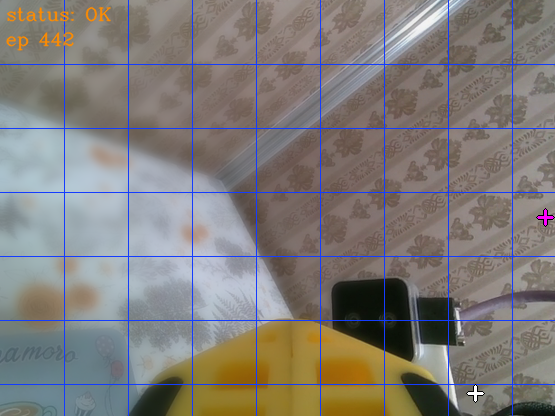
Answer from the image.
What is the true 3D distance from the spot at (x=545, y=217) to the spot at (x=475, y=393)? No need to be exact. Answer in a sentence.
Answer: Taking depth into account, the spot at (x=545, y=217) and the spot at (x=475, y=393) are 13in apart.
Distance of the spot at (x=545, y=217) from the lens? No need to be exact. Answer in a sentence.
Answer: The camera sees the spot at (x=545, y=217) at a depth of 23in.
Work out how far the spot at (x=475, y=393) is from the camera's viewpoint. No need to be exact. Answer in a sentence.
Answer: The spot at (x=475, y=393) has a depth from the camera of 24in.
